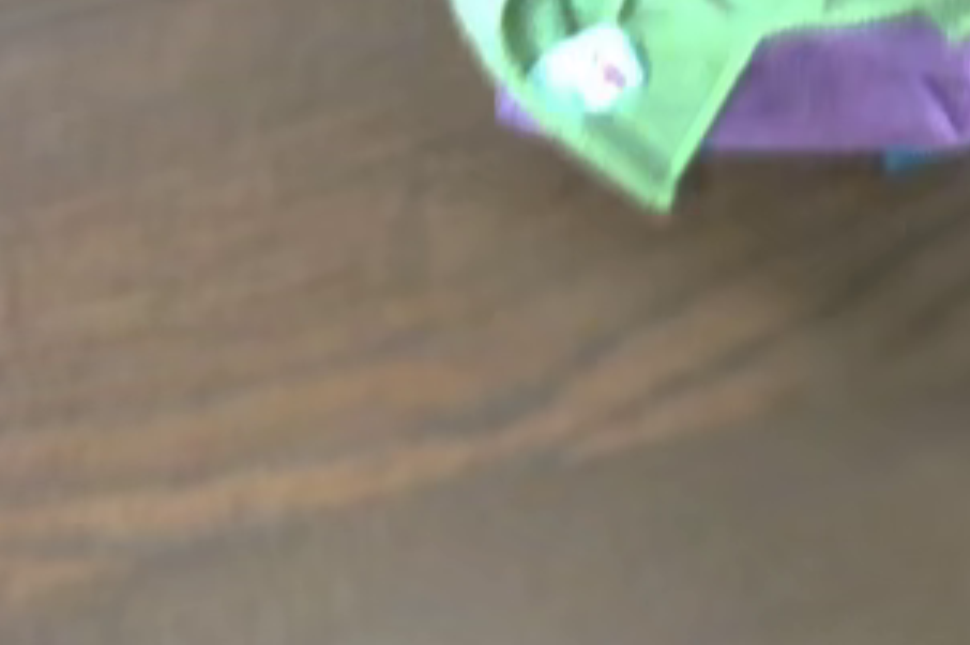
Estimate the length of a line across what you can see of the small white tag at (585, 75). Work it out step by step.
True span ~ 2.5 cm
Endpoints: (551, 93), (634, 51)
Apparent span = sqrt((634 - 551)**2 + (93 - 51)**2) = 93 px
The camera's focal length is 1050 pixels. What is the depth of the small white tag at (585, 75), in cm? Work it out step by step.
Depth = focal length * true span / apparent span = 1050 * 2.5 / 93 = 28.2 cm
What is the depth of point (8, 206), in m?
0.349
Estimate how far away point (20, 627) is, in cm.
32.3
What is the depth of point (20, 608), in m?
0.324
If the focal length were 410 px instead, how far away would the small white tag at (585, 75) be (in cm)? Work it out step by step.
Depth = focal length * true span / apparent span = 410 * 2.5 / 93 = 11.0 cm
